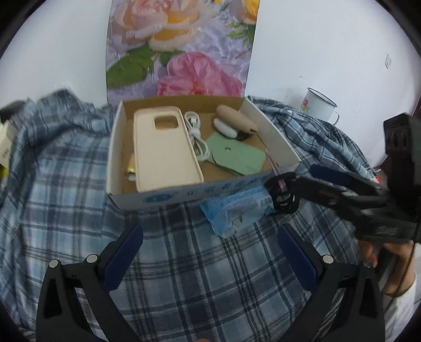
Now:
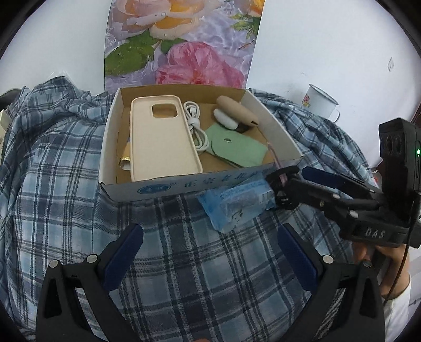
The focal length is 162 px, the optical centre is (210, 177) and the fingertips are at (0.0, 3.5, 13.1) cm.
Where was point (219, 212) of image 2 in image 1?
[219, 219]
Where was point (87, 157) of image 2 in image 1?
[94, 169]
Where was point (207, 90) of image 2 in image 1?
[207, 100]
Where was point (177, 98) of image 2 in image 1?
[178, 109]
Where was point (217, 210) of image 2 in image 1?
[218, 217]
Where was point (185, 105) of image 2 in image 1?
[186, 116]
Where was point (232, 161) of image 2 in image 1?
[233, 169]
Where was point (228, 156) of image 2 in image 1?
[228, 165]
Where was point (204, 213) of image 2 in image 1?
[205, 220]
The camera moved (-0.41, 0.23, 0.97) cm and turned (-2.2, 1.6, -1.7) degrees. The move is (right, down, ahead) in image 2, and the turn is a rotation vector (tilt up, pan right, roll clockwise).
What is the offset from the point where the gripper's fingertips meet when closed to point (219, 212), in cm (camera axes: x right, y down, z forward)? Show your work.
Same point in image 1: (219, 219)
Lens distortion: small
Without the rotation = (219, 219) rotated by (2.2, -1.6, 1.7) degrees = (213, 213)
Parallax in x = 213 - 219 = -6 px, too small to triangulate
Estimated depth ≈ 13.6 cm
Right of the camera = (x - centre x) * depth / focal length = (219 - 210) * 13.6 / 162 = 0.8 cm
Down from the camera = (y - centre y) * depth / focal length = (212 - 177) * 13.6 / 162 = 2.9 cm
From the fingertips = (right, down, depth) - fingertips = (0.8, 2.9, 13.6) - (0.0, 3.5, 13.1) = (0.8, -0.6, 0.5) cm
Between the fingers? maybe
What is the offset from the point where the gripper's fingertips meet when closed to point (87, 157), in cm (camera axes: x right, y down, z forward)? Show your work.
Same point in image 1: (94, 169)
Lens distortion: too large to triangulate
Estimated depth ≈ 16.6 cm
Right of the camera ≈ -16.2 cm
Down from the camera ≈ -2.6 cm
From the fingertips = (right, down, depth) - fingertips = (-16.2, -2.6, 16.6) - (0.0, 3.5, 13.1) = (-16.2, -6.1, 3.5) cm
Between the fingers? no
